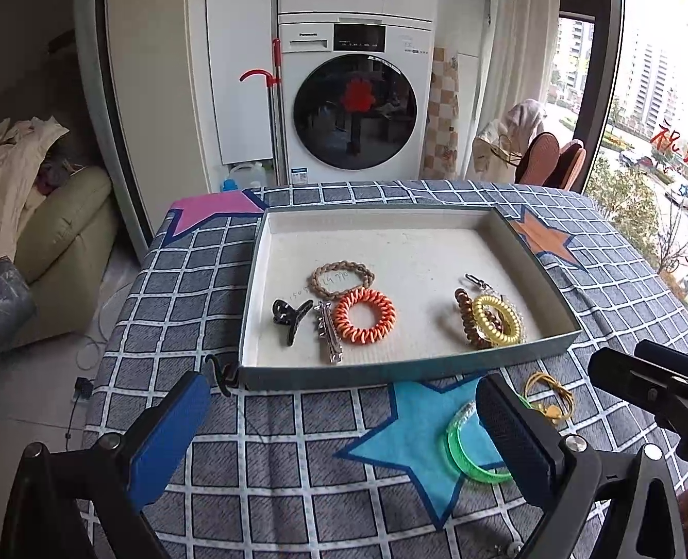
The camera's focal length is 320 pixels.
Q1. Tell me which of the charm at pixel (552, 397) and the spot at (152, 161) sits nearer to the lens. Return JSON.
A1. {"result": "charm at pixel (552, 397)"}

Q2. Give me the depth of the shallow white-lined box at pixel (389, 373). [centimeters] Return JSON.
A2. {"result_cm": 21.9}

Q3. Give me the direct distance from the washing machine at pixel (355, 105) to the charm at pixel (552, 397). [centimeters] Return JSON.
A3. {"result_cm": 118.9}

